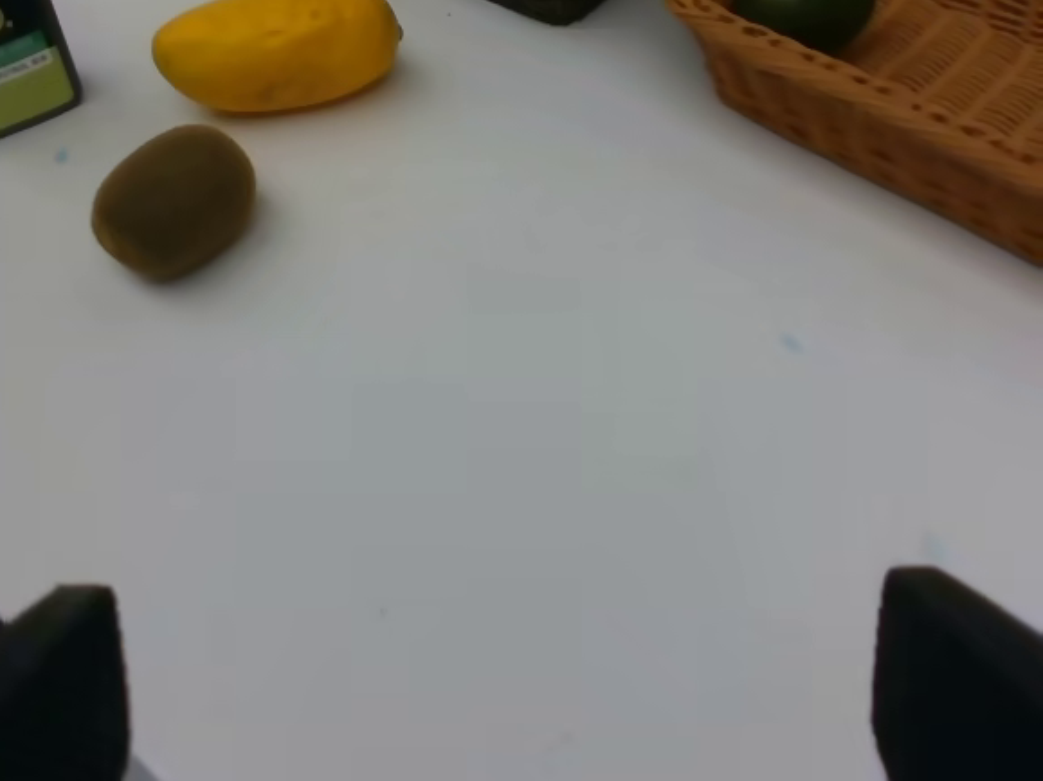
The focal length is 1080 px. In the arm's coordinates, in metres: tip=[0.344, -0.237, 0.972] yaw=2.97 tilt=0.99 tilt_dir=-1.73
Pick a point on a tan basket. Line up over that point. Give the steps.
Tan basket: at (928, 107)
Where the gripper would land: below the picture
Gap right in the picture ~ 0.188 m
Gap up in the picture ~ 0.304 m
Picture right, in the arm's axes = (cos(yaw), sin(yaw)) = (cos(2.97), sin(2.97)) = (-0.985, 0.171)
Picture up, in the arm's axes = (-sin(yaw), cos(yaw)) = (-0.171, -0.985)
Move = gap right * picture right + gap up * picture up = 0.188 * (-0.985, 0.171) + 0.304 * (-0.171, -0.985) = (-0.237, -0.267) m
Target = tip + move = (0.344, -0.237) + (-0.237, -0.267) = (0.107, -0.504) m
Distance to move = sqrt((-0.237)**2 + (-0.267)**2) = 0.357 m
Lined up before moving (within 0.02 m)? 0.357 >= 0.02, so no
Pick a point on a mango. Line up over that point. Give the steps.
Mango: at (299, 42)
Where the gripper would land: below the picture
Gap right in the picture ~ -0.084 m
Gap up in the picture ~ 0.367 m
Picture right, in the arm's axes = (cos(yaw), sin(yaw)) = (cos(2.97), sin(2.97)) = (-0.985, 0.171)
Picture up, in the arm's axes = (-sin(yaw), cos(yaw)) = (-0.171, -0.985)
Move = gap right * picture right + gap up * picture up = -0.084 * (-0.985, 0.171) + 0.367 * (-0.171, -0.985) = (0.020, -0.376) m
Target = tip + move = (0.344, -0.237) + (0.020, -0.376) = (0.364, -0.613) m
Distance to move = sqrt(0.020**2 + (-0.376)**2) = 0.377 m
Lined up before moving (within 0.02 m)? 0.377 >= 0.02, so no
